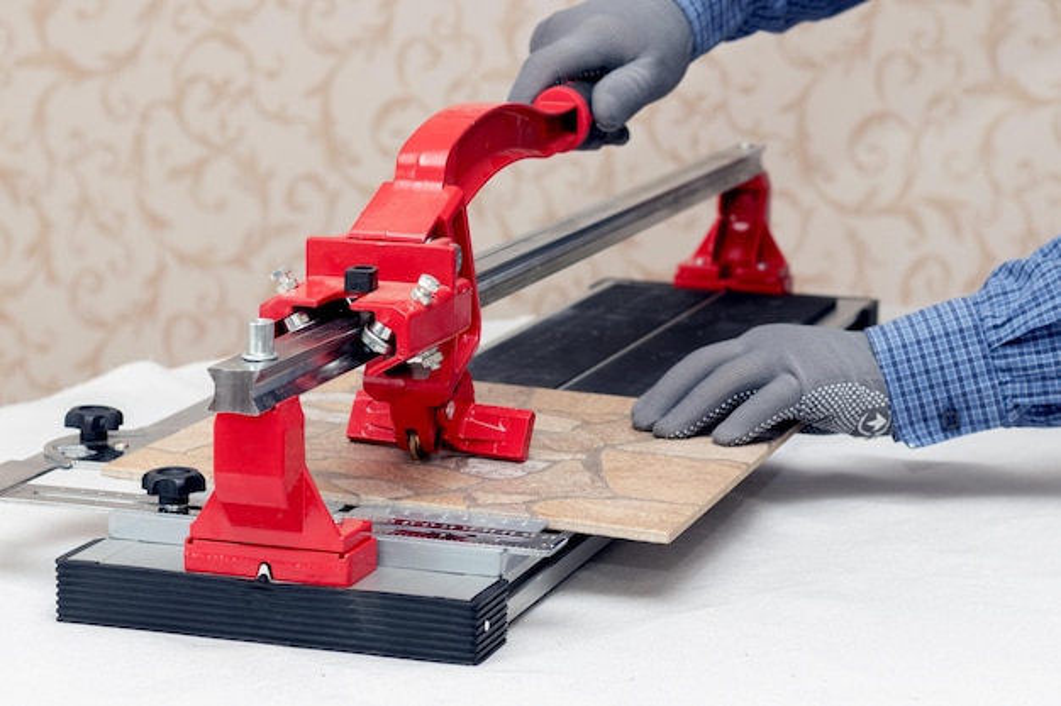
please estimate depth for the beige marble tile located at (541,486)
5.9 ft.
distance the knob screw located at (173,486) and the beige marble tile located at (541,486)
0.8 ft.
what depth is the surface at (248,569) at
5.4 ft.
